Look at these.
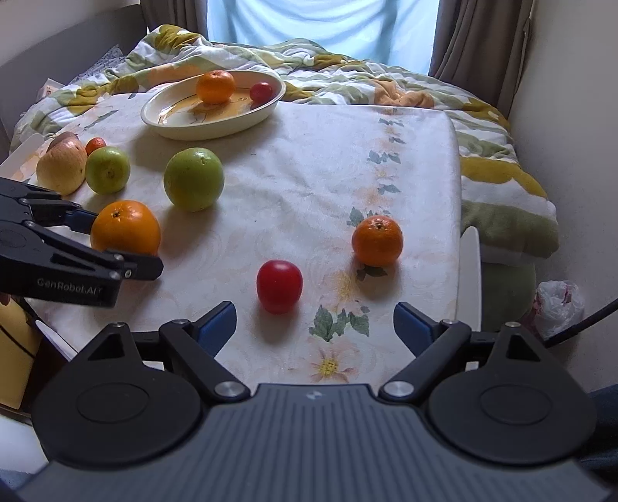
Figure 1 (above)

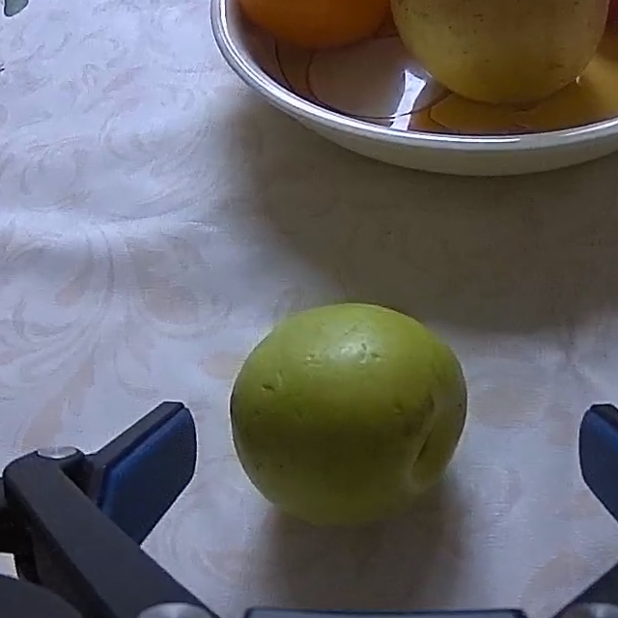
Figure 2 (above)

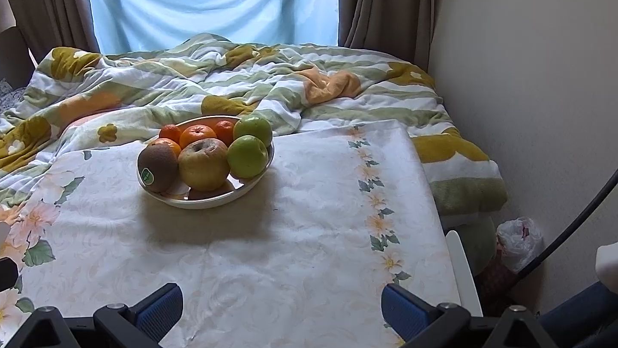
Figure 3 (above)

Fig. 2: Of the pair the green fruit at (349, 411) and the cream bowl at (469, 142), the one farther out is the cream bowl.
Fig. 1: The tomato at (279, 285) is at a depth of 0.17m.
